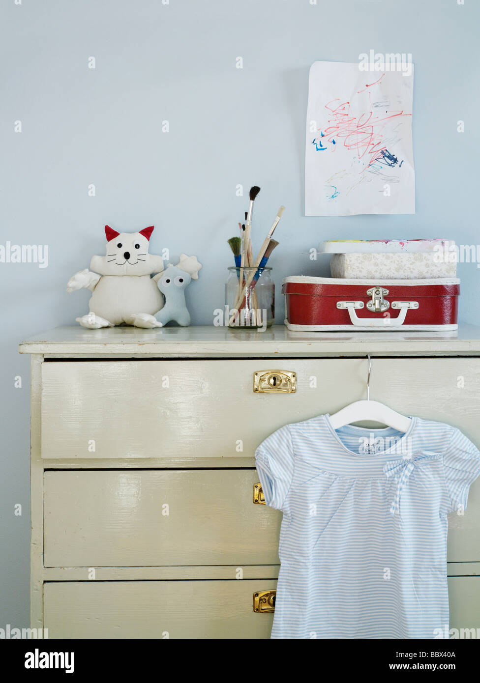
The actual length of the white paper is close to 1.0 feet.
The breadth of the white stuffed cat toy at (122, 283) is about 0.6 feet.
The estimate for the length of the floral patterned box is 0.8 feet.
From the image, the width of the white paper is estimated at 0.7 feet.
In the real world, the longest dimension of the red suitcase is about 1.0 feet.
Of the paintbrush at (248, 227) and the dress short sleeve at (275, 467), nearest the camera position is the dress short sleeve.
